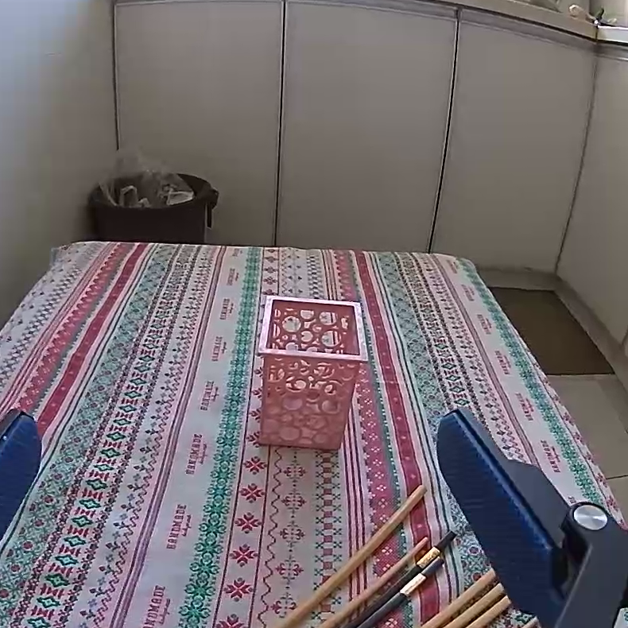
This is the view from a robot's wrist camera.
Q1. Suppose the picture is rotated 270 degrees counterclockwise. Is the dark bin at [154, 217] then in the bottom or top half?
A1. top

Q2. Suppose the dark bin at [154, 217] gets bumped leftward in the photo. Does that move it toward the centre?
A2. no

